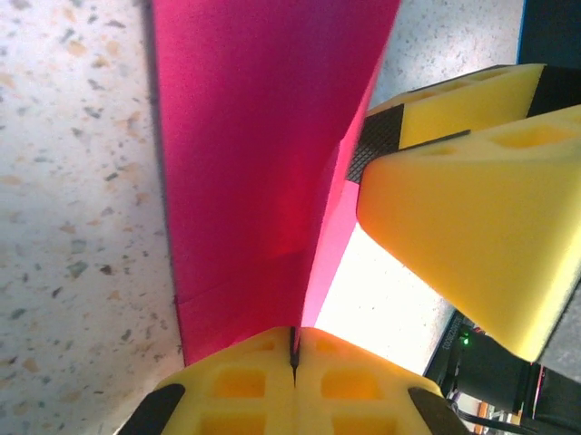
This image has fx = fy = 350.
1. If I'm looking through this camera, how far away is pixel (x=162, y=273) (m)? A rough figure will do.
about 0.08 metres
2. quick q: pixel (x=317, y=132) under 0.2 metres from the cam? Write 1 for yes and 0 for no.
1
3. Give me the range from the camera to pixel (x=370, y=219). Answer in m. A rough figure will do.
about 0.07 metres
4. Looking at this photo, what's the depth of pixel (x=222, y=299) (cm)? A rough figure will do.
about 9 centimetres
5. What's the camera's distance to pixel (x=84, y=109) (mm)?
about 63 millimetres
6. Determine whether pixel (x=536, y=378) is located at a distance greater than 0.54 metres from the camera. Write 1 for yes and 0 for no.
0
